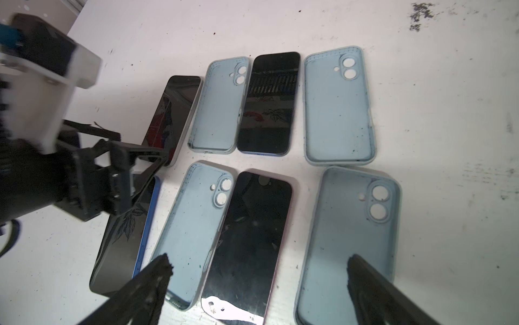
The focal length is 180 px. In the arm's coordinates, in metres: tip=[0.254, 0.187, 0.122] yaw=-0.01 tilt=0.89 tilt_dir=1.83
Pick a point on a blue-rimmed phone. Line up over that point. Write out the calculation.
Blue-rimmed phone: at (120, 253)
Going straight down, the gripper lands at: (289, 250)
Gap right in the picture ≈ -0.221 m
Gap up in the picture ≈ -0.005 m
Picture right, in the arm's axes = (cos(yaw), sin(yaw)) = (cos(-0.01), sin(-0.01)) = (1.000, -0.010)
Picture up, in the arm's axes = (-sin(yaw), cos(yaw)) = (0.010, 1.000)
Move = gap right · picture right + gap up · picture up = -0.221 · (1.000, -0.010) + (-0.005) · (0.010, 1.000) = (-0.221, -0.003) m
Goal = tip + move = (0.254, 0.187) + (-0.221, -0.003) = (0.033, 0.184) m
Length of the move = √((-0.221)² + (-0.003)²) = 0.221 m
Lined up before the move (within 0.02 m)? 0.221 ≥ 0.02, so no
